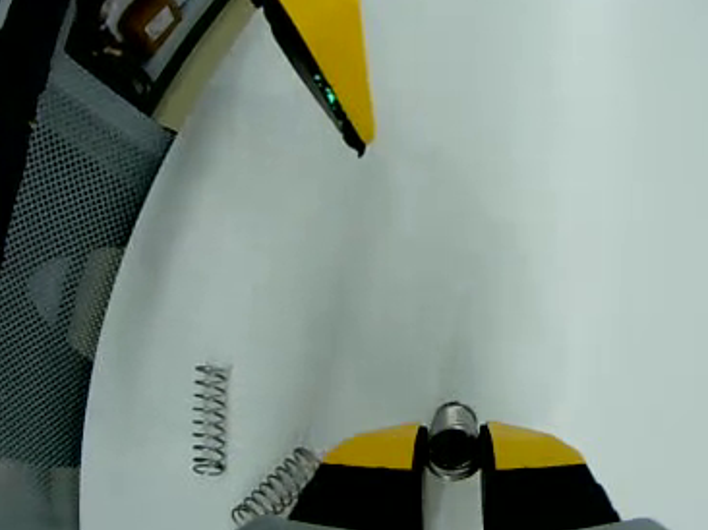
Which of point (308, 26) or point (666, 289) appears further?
point (666, 289)

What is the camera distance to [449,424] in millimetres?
109

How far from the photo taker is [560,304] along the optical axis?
160 millimetres

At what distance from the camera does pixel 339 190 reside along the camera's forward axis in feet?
0.659

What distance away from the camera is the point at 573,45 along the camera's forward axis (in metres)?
0.192

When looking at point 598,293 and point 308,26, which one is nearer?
point 308,26

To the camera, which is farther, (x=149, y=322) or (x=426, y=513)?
(x=149, y=322)

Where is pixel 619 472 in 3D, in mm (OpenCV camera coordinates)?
(108, 95, 133)

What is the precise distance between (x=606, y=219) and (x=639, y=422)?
98 millimetres

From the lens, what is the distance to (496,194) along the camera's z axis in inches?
7.10

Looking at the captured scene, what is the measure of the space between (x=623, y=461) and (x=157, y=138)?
1.043 feet

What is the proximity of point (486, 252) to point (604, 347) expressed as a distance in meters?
0.069

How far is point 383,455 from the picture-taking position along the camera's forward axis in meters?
0.090

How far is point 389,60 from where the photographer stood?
21.7cm

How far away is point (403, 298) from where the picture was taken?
0.586 ft

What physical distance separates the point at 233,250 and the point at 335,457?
14.1cm

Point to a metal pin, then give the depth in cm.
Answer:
(451, 438), 10.4 cm

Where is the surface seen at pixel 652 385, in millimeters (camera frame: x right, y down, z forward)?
(127, 58, 139)
